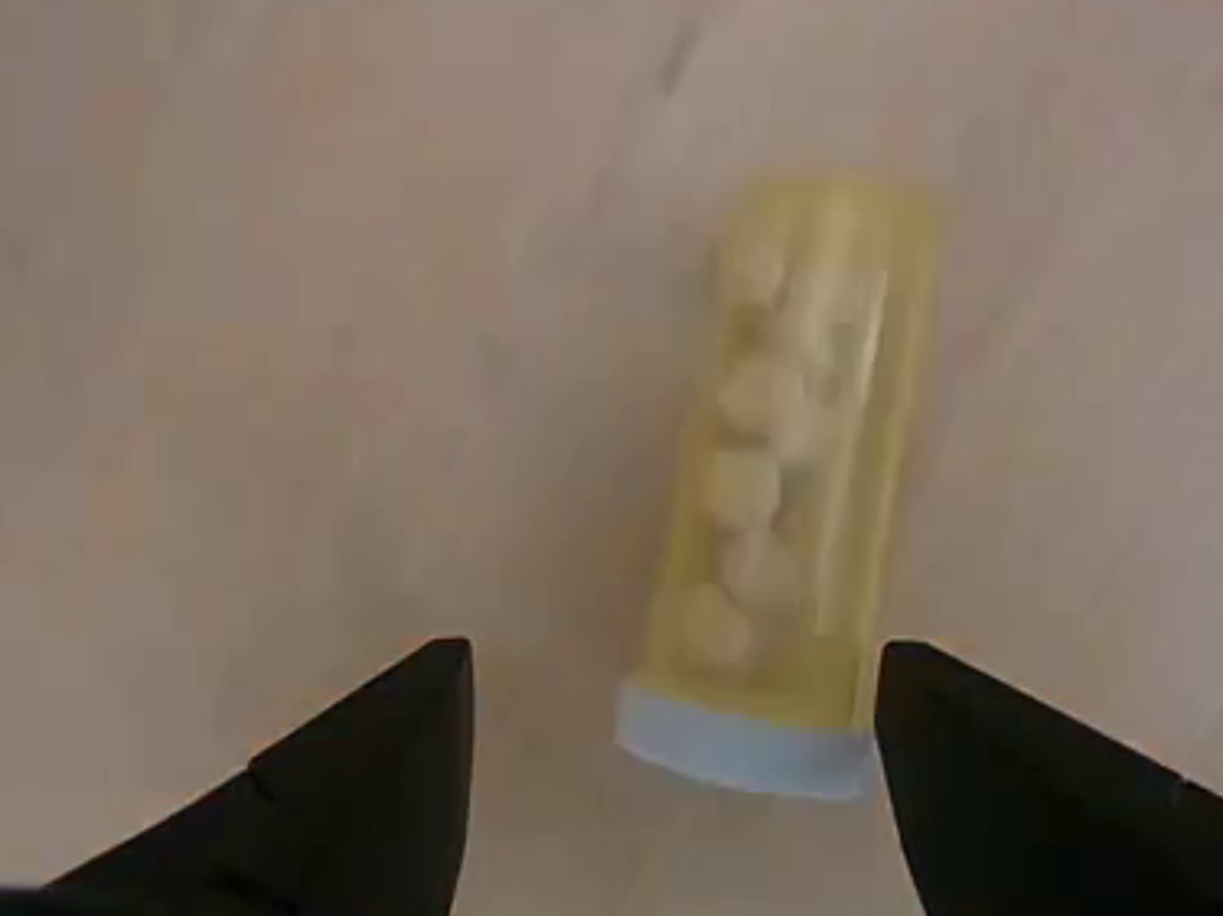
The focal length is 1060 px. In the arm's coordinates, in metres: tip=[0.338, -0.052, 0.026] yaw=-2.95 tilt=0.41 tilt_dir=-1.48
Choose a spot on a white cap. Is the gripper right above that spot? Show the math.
White cap: at (745, 741)
Where the gripper would land: (661, 681)
Offset right in the picture ~ 0.008 m
Offset up in the picture ~ -0.006 m
Picture right, in the arm's axes = (cos(yaw), sin(yaw)) = (cos(-2.95), sin(-2.95)) = (-0.982, -0.190)
Picture up, in the arm's axes = (-sin(yaw), cos(yaw)) = (0.190, -0.982)
Move = offset right * picture right + offset up * picture up = 0.008 * (-0.982, -0.190) + (-0.006) * (0.190, -0.982) = (-0.009, 0.004) m
Target = tip + move = (0.338, -0.052) + (-0.009, 0.004) = (0.329, -0.048) m
Distance to move = sqrt((-0.009)**2 + 0.004**2) = 0.010 m
Lined up (within 0.02 m)? 0.010 < 0.02, so yes
